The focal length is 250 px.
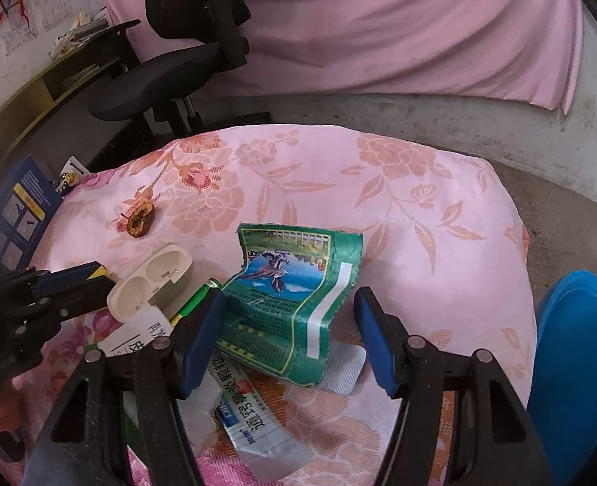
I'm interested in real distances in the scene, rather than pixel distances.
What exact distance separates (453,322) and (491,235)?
0.07 meters

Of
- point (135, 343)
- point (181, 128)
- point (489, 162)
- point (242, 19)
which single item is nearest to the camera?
point (135, 343)

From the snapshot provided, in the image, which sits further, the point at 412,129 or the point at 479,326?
the point at 412,129

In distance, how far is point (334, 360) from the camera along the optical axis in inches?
3.89

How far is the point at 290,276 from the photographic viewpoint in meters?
0.12

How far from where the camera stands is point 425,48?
1.733 ft

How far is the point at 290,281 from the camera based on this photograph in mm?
115

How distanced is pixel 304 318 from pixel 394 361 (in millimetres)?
39

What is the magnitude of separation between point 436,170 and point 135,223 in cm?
22.9

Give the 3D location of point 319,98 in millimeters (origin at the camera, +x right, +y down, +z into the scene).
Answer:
(89, -577, 874)

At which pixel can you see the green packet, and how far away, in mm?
[291, 298], 106 mm

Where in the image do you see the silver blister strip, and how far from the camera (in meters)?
(346, 369), 0.096 meters

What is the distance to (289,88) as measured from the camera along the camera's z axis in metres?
0.80

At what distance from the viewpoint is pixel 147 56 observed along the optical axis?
63.8 cm

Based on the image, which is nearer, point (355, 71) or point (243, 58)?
point (243, 58)

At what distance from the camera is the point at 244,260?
12.9cm

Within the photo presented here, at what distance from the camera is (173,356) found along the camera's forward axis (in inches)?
2.79

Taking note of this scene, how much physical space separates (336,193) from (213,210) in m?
0.08

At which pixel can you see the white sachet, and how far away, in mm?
(251, 415), 81 mm

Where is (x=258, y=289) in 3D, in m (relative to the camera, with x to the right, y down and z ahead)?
(-0.019, 0.022, 0.113)
